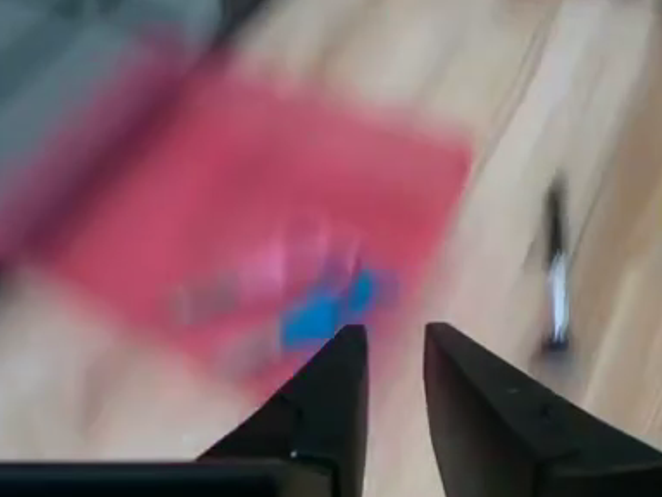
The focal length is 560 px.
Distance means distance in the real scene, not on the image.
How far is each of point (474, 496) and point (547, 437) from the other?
0.020 m

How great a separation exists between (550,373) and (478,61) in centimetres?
27.1

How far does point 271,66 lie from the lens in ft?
1.586

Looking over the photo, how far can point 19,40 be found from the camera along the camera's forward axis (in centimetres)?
196.9

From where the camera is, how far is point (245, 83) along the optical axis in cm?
38.7

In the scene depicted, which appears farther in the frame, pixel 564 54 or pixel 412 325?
pixel 564 54

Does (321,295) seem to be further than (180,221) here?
No

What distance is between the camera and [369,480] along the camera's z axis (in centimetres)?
29.8

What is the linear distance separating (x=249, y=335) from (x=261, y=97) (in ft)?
0.536

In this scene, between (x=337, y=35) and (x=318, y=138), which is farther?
(x=337, y=35)

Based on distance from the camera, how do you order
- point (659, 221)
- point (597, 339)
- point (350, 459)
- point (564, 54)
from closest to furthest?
point (350, 459), point (597, 339), point (659, 221), point (564, 54)

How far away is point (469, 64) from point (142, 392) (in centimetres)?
35.4

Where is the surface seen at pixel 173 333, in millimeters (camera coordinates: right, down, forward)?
(-99, 54, 353)

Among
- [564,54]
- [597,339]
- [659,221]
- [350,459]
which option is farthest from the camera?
[564,54]

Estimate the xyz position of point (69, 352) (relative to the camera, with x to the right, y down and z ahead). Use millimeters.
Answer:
(-165, 66, 357)

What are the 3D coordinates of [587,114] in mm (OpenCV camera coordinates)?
(197, -103, 421)

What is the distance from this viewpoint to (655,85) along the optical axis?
43.0 centimetres

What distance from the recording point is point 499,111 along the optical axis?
0.431 meters

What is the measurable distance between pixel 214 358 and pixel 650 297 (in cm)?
27.1

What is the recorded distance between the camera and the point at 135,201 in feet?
1.354

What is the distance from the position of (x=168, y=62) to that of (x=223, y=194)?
10.3cm

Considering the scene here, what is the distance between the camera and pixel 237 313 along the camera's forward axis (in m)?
0.359

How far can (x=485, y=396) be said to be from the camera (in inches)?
2.86
